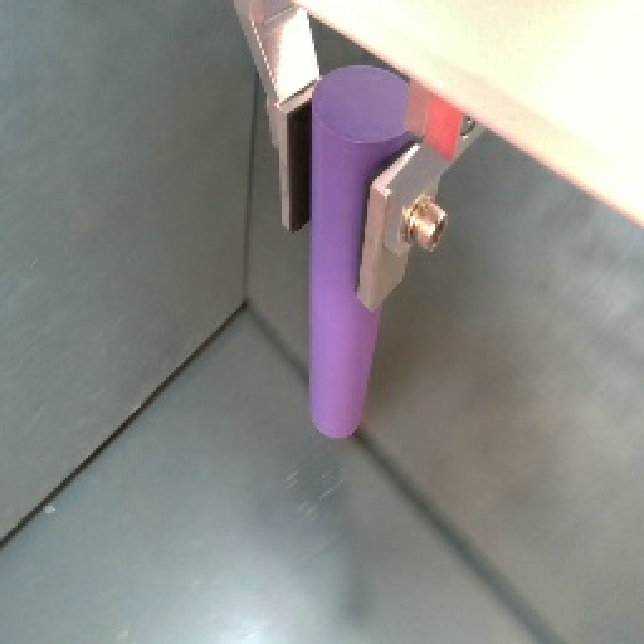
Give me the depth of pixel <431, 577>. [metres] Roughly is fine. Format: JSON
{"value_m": 0.25}
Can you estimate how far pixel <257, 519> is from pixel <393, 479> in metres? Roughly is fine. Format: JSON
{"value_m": 0.10}
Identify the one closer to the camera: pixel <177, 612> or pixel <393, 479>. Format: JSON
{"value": "pixel <177, 612>"}
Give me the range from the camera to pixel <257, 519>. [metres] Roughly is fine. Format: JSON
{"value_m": 0.27}
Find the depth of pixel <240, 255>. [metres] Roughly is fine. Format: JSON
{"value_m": 0.33}
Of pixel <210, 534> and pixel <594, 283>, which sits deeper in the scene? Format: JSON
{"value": "pixel <210, 534>"}
